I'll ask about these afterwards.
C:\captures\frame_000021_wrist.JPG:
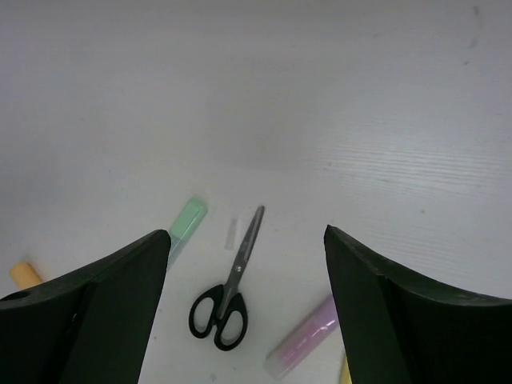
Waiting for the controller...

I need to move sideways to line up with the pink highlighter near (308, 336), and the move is 6 cm to the right.
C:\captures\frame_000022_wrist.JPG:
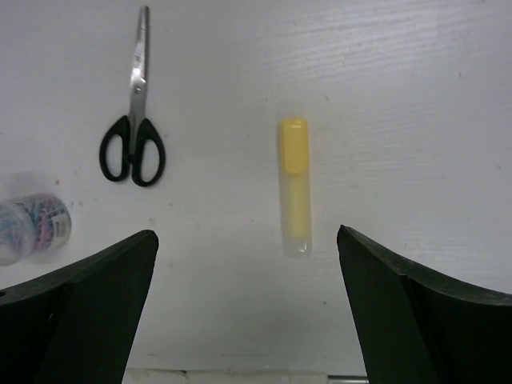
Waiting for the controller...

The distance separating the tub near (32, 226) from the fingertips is 24 cm.
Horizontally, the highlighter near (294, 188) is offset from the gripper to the right.
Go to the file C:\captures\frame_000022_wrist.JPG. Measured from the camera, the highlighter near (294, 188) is 27 cm away.
